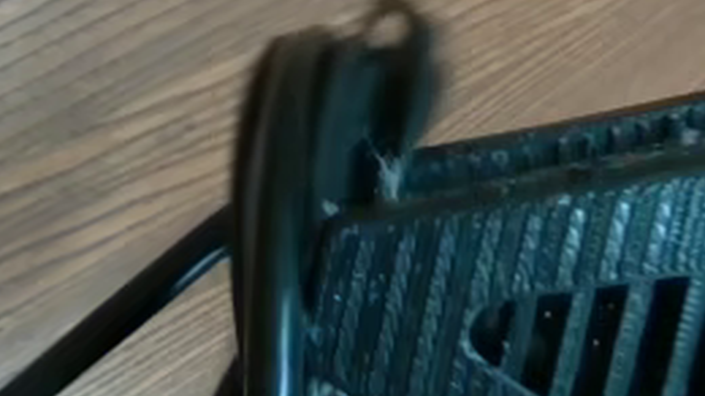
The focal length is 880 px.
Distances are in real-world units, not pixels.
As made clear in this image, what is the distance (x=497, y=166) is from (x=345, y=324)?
0.04 meters

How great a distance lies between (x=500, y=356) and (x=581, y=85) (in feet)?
1.70

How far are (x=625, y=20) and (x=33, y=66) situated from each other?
0.42m

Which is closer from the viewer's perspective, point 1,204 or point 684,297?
point 684,297

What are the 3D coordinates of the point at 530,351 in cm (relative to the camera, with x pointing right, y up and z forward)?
(1.6, -1.4, 8.3)

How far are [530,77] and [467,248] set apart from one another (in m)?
0.47

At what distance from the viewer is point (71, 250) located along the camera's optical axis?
34.5 cm

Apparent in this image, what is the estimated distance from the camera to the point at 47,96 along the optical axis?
33.6cm

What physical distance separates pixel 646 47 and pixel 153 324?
1.385 feet

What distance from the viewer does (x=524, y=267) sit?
8.1cm

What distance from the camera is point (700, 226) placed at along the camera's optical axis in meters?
0.08

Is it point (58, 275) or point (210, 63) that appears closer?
point (58, 275)

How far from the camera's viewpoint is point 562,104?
0.56 metres

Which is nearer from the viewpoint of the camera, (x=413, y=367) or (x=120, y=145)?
(x=413, y=367)

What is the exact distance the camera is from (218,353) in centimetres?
39.4

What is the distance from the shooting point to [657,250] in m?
0.08

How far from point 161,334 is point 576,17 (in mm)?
347

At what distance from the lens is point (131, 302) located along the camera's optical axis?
14.33 inches

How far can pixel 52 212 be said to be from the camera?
0.34 m

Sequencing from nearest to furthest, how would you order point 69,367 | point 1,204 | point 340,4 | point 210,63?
1. point 1,204
2. point 69,367
3. point 210,63
4. point 340,4

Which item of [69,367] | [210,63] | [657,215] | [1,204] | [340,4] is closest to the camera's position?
[657,215]

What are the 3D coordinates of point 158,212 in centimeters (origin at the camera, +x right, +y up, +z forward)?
(-8.3, -0.6, 37.1)

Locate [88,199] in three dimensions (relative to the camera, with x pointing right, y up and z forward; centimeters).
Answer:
(-10.7, 0.0, 34.9)
